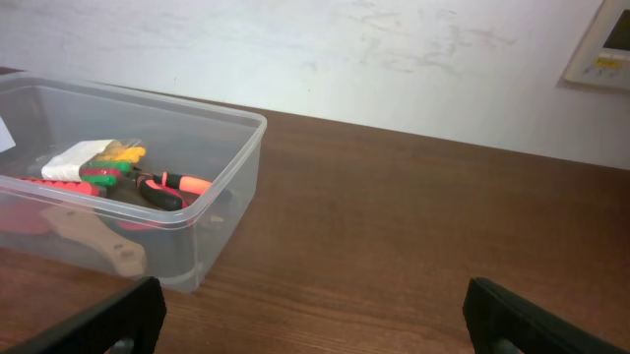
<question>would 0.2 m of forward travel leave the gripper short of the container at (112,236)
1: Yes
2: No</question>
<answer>2</answer>
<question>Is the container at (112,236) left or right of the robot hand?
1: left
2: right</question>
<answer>1</answer>
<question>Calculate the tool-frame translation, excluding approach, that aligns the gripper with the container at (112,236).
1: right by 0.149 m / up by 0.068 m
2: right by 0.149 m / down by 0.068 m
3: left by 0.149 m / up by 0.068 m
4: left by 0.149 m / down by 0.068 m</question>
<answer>4</answer>
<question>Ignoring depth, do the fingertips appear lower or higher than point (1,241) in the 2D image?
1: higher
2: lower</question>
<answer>2</answer>
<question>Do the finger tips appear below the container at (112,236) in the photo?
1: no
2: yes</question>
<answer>2</answer>
